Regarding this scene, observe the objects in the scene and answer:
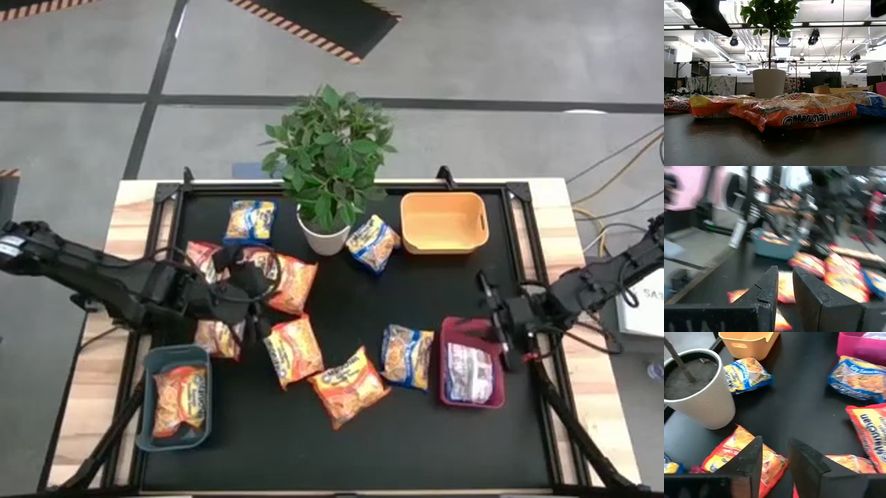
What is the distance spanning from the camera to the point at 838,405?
13.72 inches

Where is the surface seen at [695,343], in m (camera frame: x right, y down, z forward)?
(-1.170, -1.062, 2.108)

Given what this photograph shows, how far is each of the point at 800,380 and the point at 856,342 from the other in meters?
0.149

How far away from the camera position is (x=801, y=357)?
0.442 metres

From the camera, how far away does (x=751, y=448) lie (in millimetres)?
81

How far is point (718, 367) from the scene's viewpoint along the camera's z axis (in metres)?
0.251

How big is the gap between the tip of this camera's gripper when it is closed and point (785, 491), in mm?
198

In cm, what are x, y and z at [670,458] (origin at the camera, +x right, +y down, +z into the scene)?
(-23.6, 10.0, 31.6)

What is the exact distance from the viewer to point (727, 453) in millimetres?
271

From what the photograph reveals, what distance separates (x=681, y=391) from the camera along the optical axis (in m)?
0.256

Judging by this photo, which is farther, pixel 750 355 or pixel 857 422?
pixel 750 355

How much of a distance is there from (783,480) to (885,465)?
16.7cm

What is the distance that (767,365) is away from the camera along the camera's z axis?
0.439m

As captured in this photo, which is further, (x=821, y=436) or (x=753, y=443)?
(x=821, y=436)

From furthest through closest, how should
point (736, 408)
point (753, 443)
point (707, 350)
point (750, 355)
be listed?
point (750, 355)
point (736, 408)
point (707, 350)
point (753, 443)

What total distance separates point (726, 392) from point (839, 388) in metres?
0.244

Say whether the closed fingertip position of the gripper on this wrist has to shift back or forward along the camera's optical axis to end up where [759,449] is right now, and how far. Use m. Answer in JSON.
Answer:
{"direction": "back", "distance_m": 0.028}

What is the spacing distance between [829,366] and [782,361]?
13.0 cm

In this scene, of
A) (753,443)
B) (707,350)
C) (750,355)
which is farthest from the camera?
(750,355)

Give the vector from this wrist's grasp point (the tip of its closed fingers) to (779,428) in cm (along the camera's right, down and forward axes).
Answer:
(1.0, 0.9, 22.4)

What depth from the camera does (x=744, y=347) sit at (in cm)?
40.6

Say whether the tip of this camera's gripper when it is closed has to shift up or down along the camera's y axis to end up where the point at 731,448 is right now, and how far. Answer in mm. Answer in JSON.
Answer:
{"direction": "down", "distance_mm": 44}

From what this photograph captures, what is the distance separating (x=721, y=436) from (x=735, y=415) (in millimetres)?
61

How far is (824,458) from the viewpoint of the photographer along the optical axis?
7.3 centimetres

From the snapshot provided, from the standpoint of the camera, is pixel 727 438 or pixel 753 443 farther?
pixel 727 438

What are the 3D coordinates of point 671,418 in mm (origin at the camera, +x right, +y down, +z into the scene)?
(-277, 9, 377)

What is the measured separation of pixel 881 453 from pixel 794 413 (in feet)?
0.560
